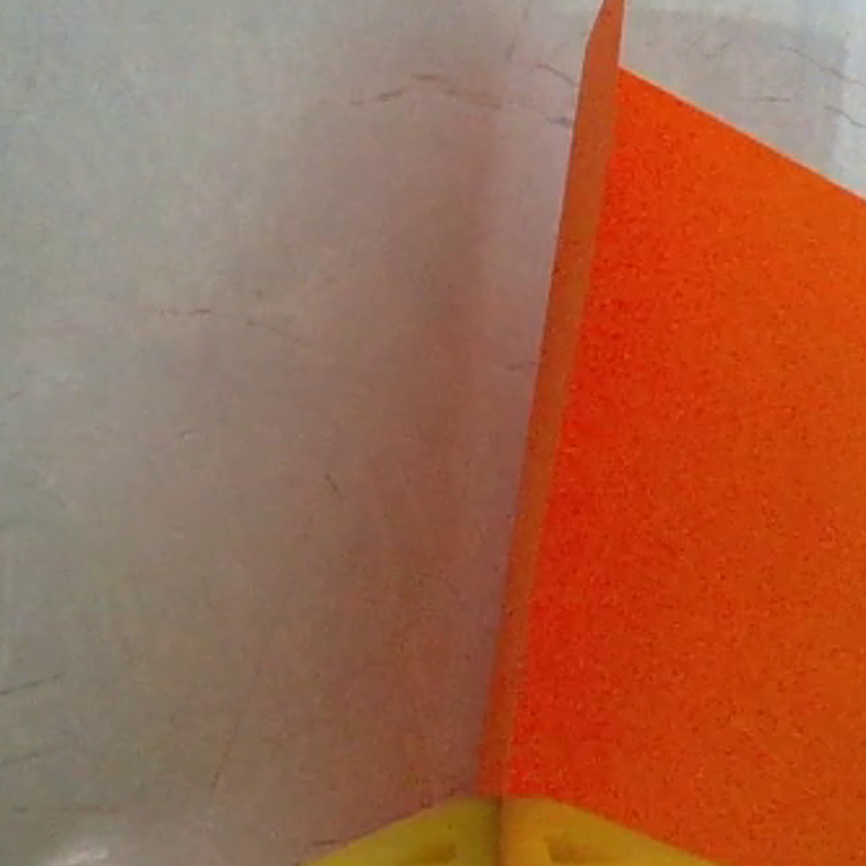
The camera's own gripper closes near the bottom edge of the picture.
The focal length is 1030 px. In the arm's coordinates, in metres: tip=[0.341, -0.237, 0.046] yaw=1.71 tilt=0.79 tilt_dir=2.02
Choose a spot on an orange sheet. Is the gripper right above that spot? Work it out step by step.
Orange sheet: pixel (776, 425)
Going straight down, the gripper lands at: (339, 755)
Error right in the picture ≈ 0.057 m
Error up in the picture ≈ 0.031 m
Picture right, in the arm's axes = (cos(yaw), sin(yaw)) = (cos(1.71), sin(1.71)) = (-0.139, 0.990)
Picture up, in the arm's axes = (-sin(yaw), cos(yaw)) = (-0.990, -0.139)
Move = error right × picture right + error up × picture up = 0.057 × (-0.139, 0.990) + 0.031 × (-0.990, -0.139) = (-0.039, 0.052) m
Goal = tip + move = (0.341, -0.237) + (-0.039, 0.052) = (0.302, -0.185) m
Distance to move = √((-0.039)² + 0.052²) = 0.065 m
Lined up (within 0.02 m)? 0.065 ≥ 0.02, so no
